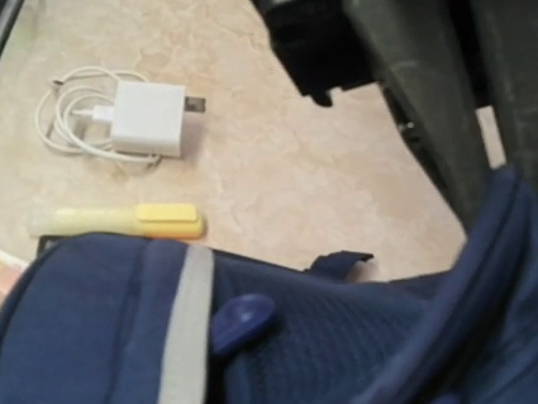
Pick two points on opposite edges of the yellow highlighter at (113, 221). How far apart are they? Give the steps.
True span ~ 11.8 cm
Endpoints: (29, 221), (204, 221)
Span in pixels = 204 - 29 = 175 px
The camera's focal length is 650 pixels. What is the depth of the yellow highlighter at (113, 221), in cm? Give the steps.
Depth = focal length * true span / span in pixels = 650 * 11.8 / 175 = 43.8 cm
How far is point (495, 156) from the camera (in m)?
0.56
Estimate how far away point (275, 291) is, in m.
0.16
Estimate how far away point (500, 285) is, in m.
0.11
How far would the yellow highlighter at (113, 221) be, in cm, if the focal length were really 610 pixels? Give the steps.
Depth = focal length * true span / span in pixels = 610 * 11.8 / 175 = 41.1 cm
